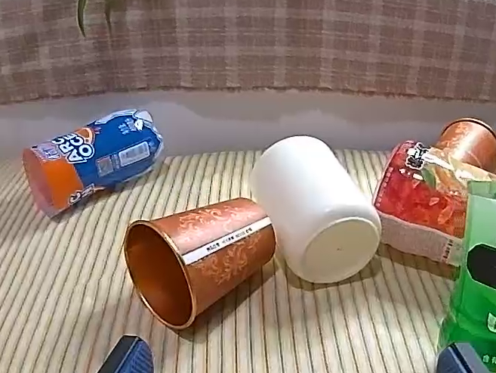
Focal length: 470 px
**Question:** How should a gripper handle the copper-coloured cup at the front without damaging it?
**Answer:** Grip it gently around its sides so that its thin wall isn't crushed.

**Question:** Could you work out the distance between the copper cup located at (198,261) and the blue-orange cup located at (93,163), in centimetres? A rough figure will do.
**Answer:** It's about 17 cm.

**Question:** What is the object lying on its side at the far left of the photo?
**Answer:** A blue and orange packaged container

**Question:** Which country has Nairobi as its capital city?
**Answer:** Kenya

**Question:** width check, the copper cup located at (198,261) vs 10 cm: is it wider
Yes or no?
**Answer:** no

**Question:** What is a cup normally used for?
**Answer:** Holding drinks

